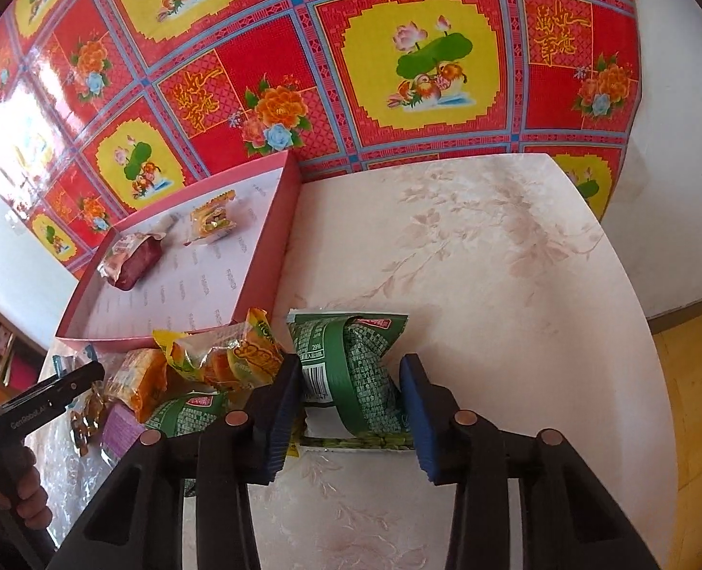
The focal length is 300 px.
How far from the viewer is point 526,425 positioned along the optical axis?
3.79 inches

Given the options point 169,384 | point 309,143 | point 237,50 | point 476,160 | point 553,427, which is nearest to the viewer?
point 553,427

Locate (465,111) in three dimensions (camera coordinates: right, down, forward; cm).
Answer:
(9.1, -13.8, 19.4)

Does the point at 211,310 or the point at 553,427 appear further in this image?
the point at 211,310

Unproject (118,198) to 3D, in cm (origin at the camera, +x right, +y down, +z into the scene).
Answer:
(-28.3, -10.5, 26.6)

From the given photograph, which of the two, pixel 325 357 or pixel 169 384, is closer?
pixel 325 357

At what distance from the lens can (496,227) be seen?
0.525 ft

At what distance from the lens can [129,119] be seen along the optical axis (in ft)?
0.626

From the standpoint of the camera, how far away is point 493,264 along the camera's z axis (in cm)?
14.6

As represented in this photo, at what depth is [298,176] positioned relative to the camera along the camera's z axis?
0.802ft

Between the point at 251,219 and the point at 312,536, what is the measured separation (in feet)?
0.746

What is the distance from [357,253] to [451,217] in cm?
6.3

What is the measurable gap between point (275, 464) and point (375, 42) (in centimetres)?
23.8

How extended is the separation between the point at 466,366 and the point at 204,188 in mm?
279

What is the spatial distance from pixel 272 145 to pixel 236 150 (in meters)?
0.035

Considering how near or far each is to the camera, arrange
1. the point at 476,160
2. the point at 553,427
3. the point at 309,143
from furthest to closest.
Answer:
1. the point at 309,143
2. the point at 476,160
3. the point at 553,427

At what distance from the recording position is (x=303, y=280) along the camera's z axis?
0.598 feet

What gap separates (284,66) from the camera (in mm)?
173

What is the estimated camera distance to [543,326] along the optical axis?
11.7 centimetres

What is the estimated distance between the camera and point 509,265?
0.465ft

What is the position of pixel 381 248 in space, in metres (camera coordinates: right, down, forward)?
(0.018, -0.022, 0.179)

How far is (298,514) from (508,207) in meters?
0.206

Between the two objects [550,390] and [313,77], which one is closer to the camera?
[550,390]
